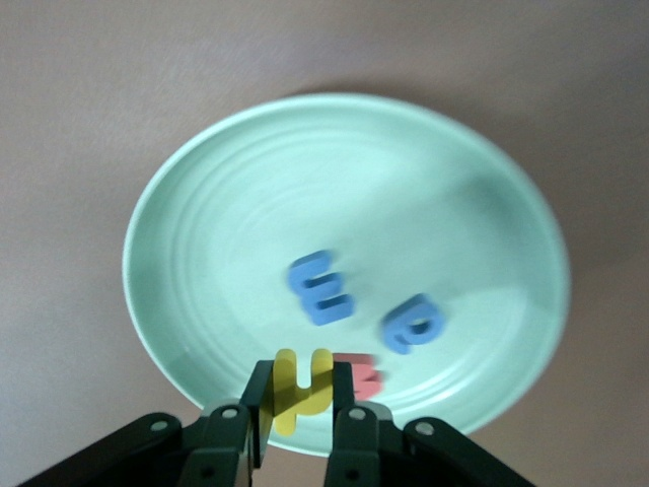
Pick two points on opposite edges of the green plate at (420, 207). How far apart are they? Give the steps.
True size ~ 18.6 cm
Edge pixels: (126, 235), (568, 279)
Size in pixels = sqrt((568 - 126)**2 + (279 - 235)**2) = 444 px
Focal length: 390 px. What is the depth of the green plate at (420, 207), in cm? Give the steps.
Depth = focal length * true size / size in pixels = 390 * 18.6 / 444 = 16.3 cm
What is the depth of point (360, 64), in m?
0.15
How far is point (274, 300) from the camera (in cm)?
20.8
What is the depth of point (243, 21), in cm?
15.2
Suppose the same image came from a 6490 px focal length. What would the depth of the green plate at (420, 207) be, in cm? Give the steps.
Depth = focal length * true size / size in pixels = 6490 * 18.6 / 444 = 271.9 cm
